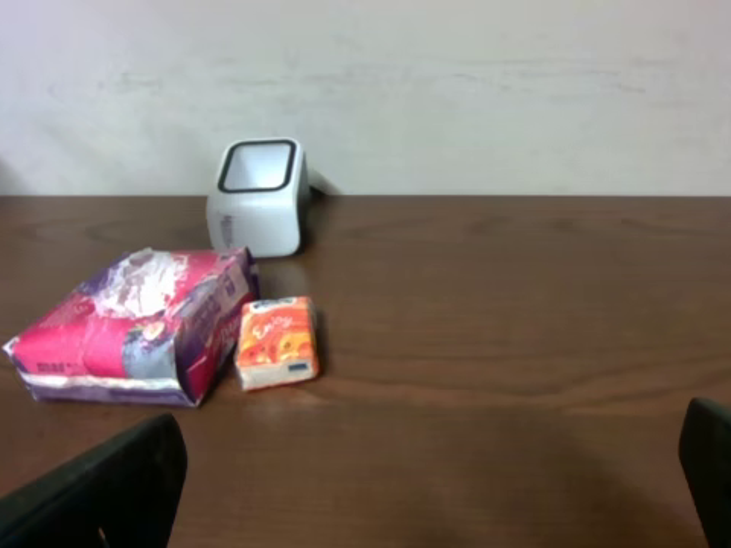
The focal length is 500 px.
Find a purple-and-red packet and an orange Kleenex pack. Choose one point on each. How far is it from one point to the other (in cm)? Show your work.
Purple-and-red packet: pixel (130, 344), depth ≈ 29.8 cm
Orange Kleenex pack: pixel (276, 358), depth ≈ 32.4 cm
Difference across the image ≈ 8.3 cm
Depth difference = 32.4 - 29.8 = 2.6 cm
Total distance = √(difference across the image² + depth difference²) = √(8.3² + 2.6²) = 8.7 cm
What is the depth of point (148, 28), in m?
0.535
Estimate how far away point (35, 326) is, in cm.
32.0
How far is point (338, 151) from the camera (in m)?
0.592
